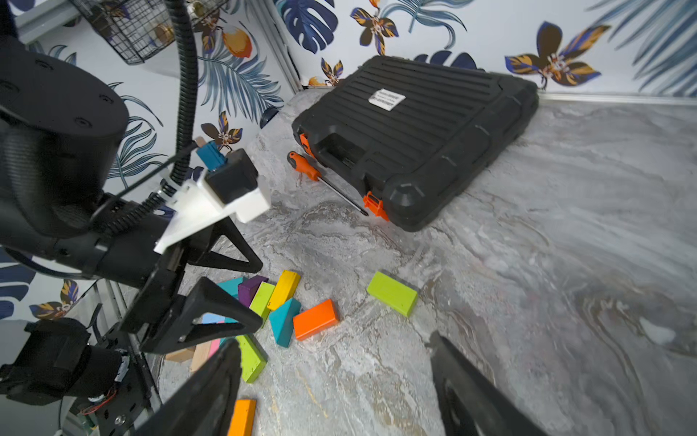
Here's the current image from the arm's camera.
What left-right shift would put the TCP in line with the lone green block, in cm?
right by 6.9

How far should the end effector advance along its axis to be level with the lone green block, in cm? Leave out the unit.
17.7

